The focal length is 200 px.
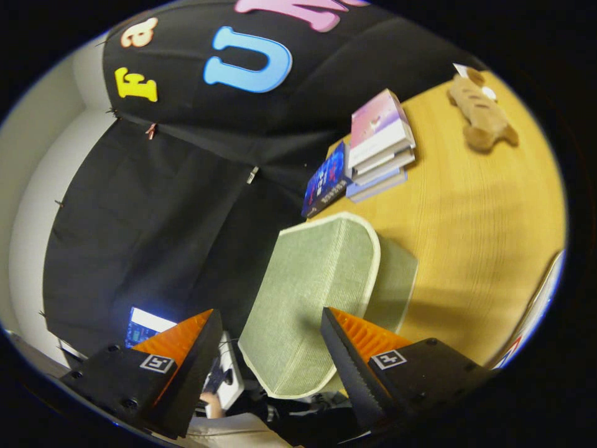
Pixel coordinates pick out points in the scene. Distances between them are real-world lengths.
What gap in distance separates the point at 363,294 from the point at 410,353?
142 millimetres

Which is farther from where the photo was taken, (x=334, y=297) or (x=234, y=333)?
(x=234, y=333)

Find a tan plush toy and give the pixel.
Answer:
[482,112]

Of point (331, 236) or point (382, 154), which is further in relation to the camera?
point (382, 154)

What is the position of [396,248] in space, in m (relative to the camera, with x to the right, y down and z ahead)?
(0.137, 0.037, 0.259)

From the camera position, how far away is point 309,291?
223mm

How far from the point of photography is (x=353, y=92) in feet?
1.794

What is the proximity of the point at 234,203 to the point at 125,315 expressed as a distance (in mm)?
1013

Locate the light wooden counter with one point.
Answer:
[479,230]

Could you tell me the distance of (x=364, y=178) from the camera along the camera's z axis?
446 mm

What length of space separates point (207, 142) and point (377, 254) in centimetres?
116.6

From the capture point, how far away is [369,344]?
8.7 centimetres

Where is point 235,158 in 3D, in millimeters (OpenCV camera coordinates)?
(-349, -429, 1070)

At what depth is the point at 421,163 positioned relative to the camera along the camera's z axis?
14.19 inches

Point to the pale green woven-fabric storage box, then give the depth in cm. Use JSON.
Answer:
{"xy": [314, 298], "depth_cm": 20.7}

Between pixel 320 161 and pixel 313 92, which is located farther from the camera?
pixel 320 161

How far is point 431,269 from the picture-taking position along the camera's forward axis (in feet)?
0.871

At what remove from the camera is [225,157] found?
1.076 m

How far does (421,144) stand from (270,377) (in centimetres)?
56.4

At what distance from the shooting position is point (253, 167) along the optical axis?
110.2 cm
